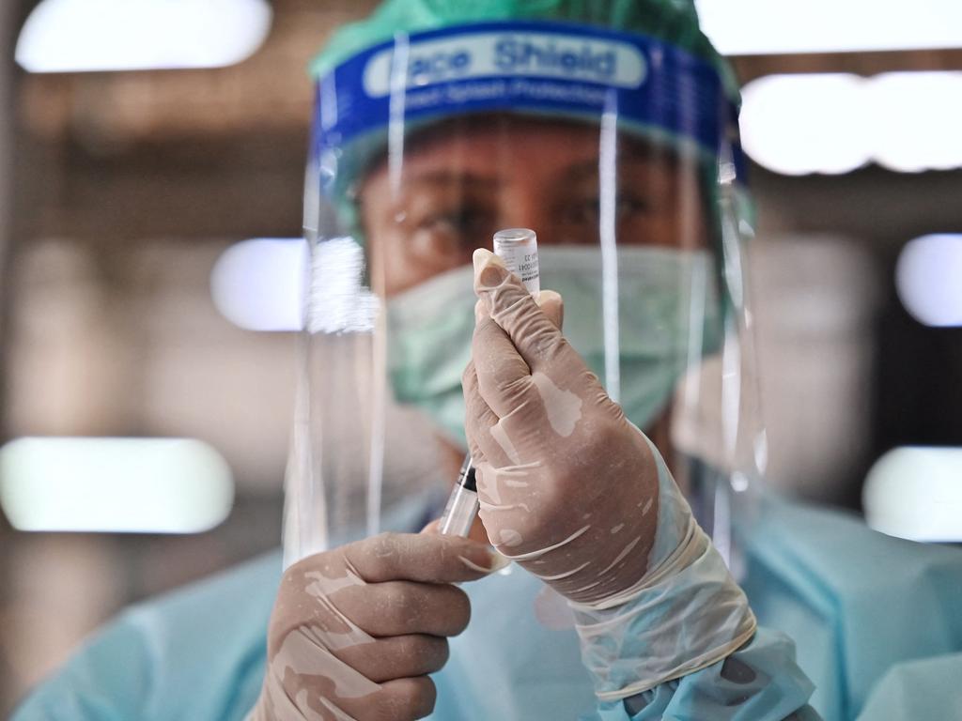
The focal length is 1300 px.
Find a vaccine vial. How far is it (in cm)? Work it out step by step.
Pixel: (519, 254)
Edge pixels: (507, 228), (537, 292)
Apparent span = √((537 − 507)² + (292 − 228)²) = 71 px
True span ≈ 2.6 cm
Depth = focal length × true span ÷ apparent span = 1300 × 2.6 ÷ 71 = 47.6 cm
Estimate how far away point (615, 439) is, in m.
0.447
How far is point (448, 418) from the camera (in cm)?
58.7
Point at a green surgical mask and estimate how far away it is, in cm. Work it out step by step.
Pixel: (575, 272)
Edge pixels: (388, 350), (717, 307)
Apparent span = √((717 − 388)² + (350 − 307)²) = 332 px
True span ≈ 14.8 cm
Depth = focal length × true span ÷ apparent span = 1300 × 14.8 ÷ 332 = 58.0 cm
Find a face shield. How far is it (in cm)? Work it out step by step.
Pixel: (597, 237)
Edge pixels: (285, 521), (720, 79)
Apparent span = √((720 − 285)² + (521 − 79)²) = 620 px
True span ≈ 28.1 cm
Depth = focal length × true span ÷ apparent span = 1300 × 28.1 ÷ 620 = 58.9 cm
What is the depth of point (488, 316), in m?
0.466
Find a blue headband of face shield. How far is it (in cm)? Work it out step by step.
Pixel: (513, 86)
Edge pixels: (317, 110), (721, 79)
Apparent span = √((721 − 317)² + (110 − 79)²) = 405 px
True span ≈ 18.0 cm
Depth = focal length × true span ÷ apparent span = 1300 × 18.0 ÷ 405 = 57.8 cm
